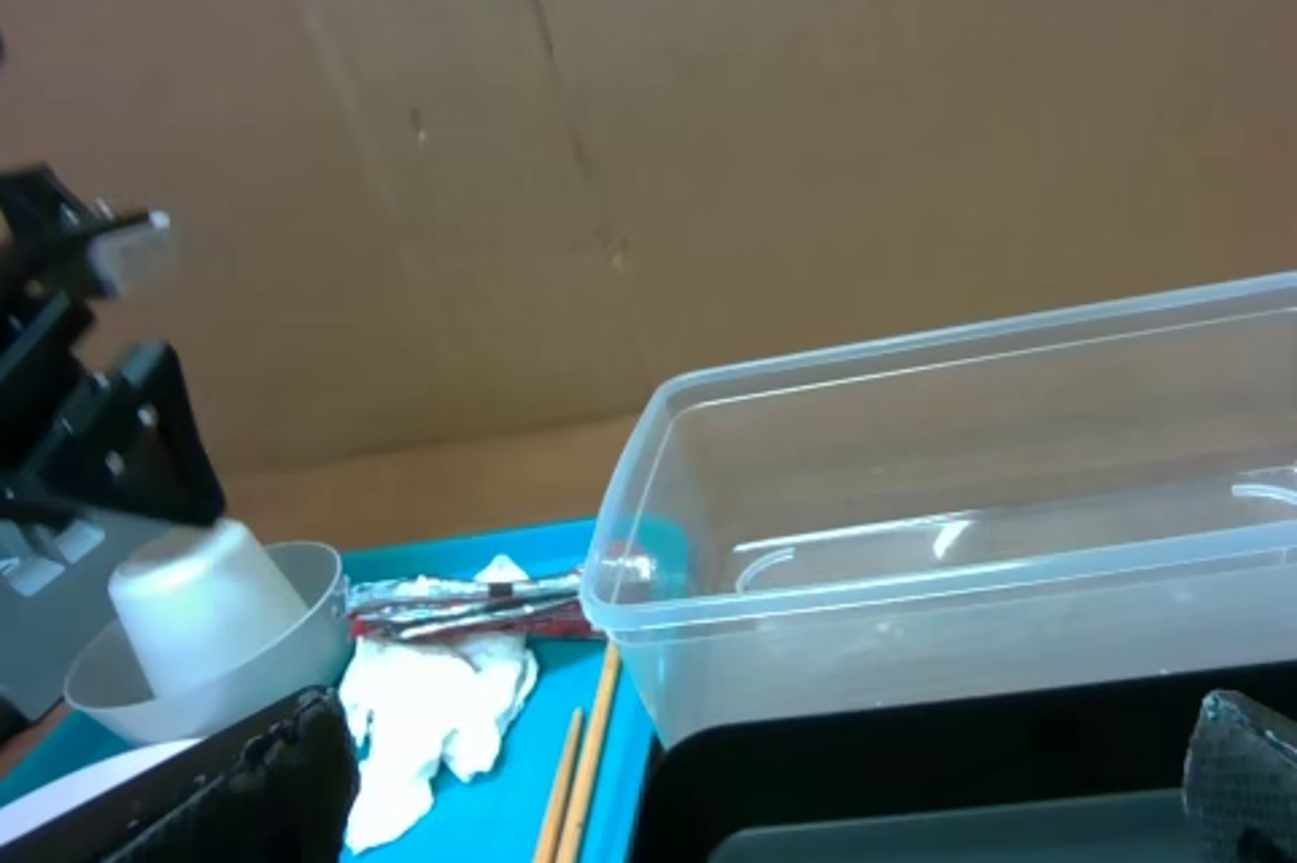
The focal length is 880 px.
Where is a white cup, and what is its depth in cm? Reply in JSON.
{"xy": [208, 600], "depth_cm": 37.6}
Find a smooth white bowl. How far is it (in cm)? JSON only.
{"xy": [303, 659], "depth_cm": 38.8}
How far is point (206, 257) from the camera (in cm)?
62.0
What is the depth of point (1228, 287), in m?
0.397
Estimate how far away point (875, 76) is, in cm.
53.9
